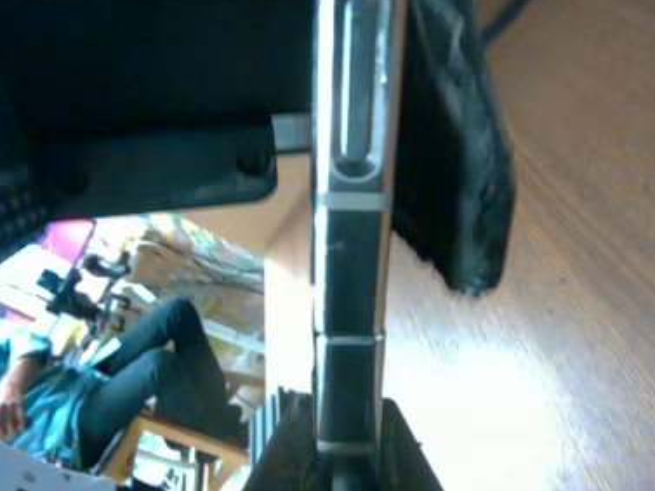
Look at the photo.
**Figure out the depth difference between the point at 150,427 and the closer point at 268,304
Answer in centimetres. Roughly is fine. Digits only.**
82

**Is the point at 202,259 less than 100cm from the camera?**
no

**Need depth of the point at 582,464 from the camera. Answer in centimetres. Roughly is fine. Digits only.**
29

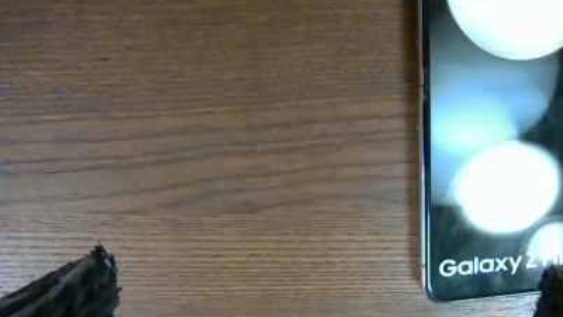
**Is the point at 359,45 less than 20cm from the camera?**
yes

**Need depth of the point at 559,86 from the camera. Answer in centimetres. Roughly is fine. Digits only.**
15

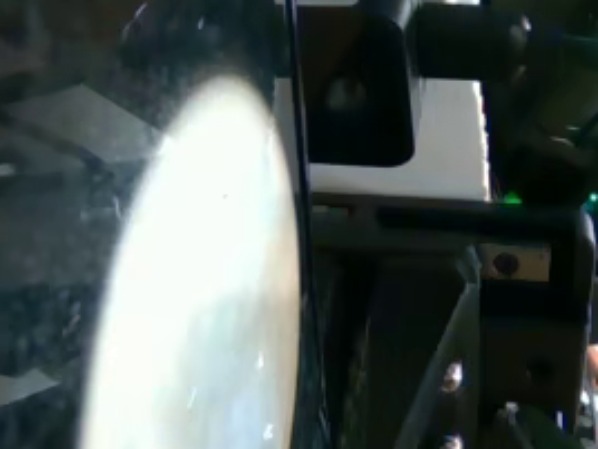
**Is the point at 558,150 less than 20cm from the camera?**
no

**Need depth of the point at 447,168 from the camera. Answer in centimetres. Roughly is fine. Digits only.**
17

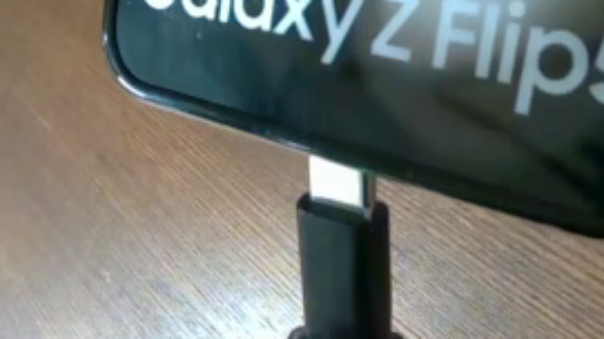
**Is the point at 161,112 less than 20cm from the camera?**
no

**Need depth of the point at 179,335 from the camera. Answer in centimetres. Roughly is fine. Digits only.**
28

